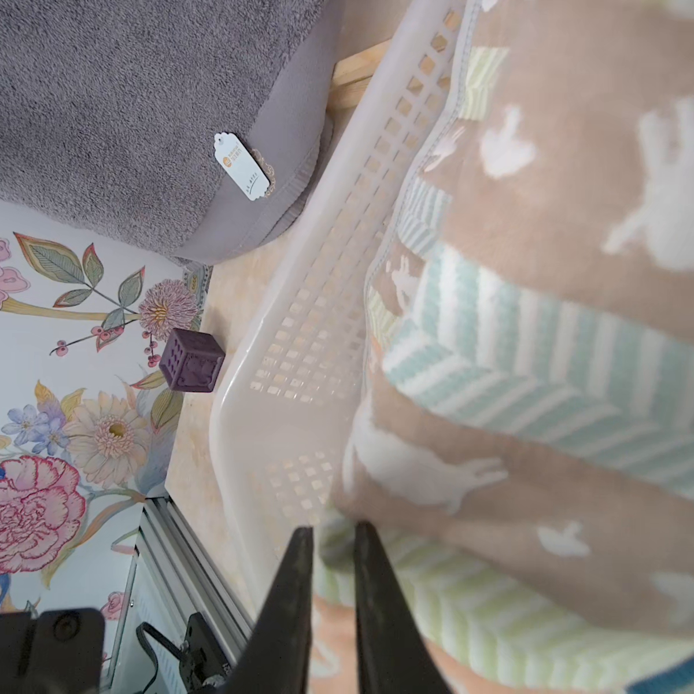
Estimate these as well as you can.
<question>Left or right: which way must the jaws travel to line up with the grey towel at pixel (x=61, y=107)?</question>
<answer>The grey towel at pixel (x=61, y=107)? left.</answer>
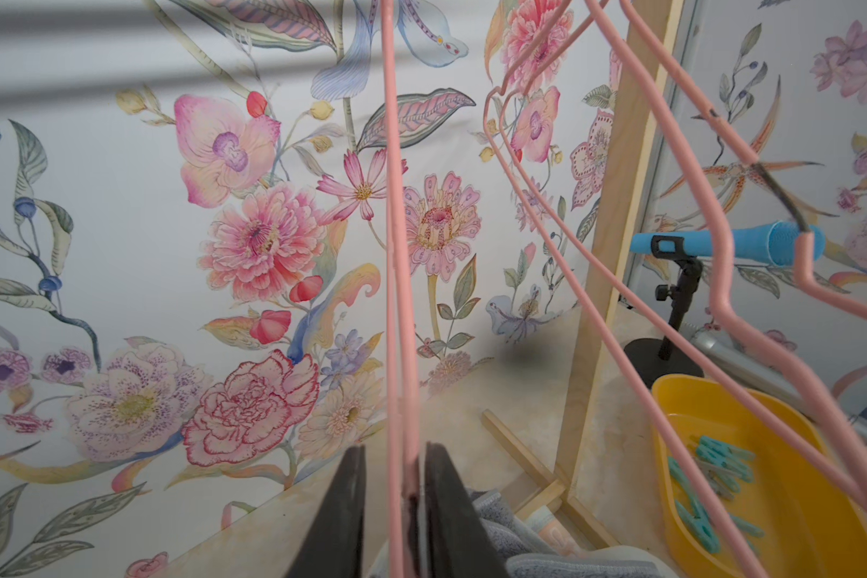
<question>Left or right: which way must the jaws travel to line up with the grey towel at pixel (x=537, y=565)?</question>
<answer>The grey towel at pixel (x=537, y=565)? right.</answer>
